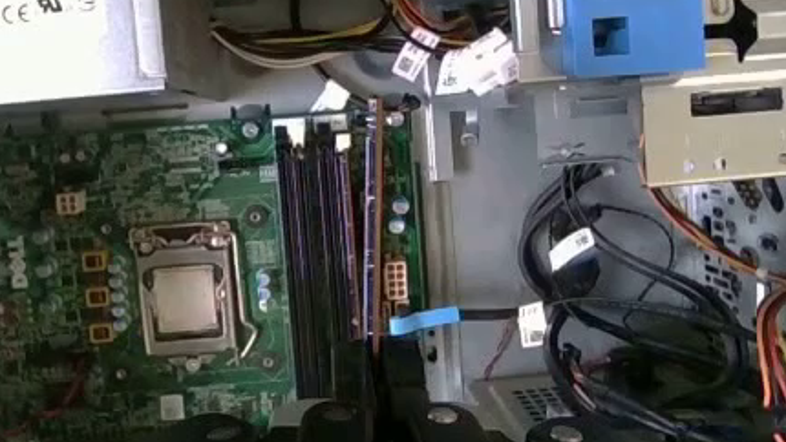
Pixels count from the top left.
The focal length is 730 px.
Pushing it away from the image centre, which direction does the processor socket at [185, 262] go: left or right?

left

Sliding the camera sideways to centre the processor socket, which way should it move, left or right?

left

